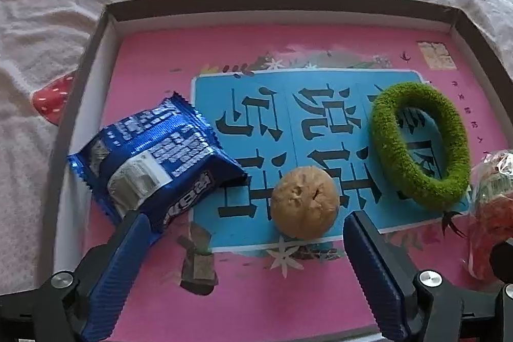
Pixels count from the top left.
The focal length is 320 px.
Input: To pick up the walnut, how wide is it across in m?
Output: 0.033
Input: camera to the blue snack packet distance pls
Measure in m.
Output: 0.146
Input: Report the depth value at the shallow box tray. Measure in m.
Output: 0.198
Input: The walnut is how far from the camera in m?
Output: 0.137
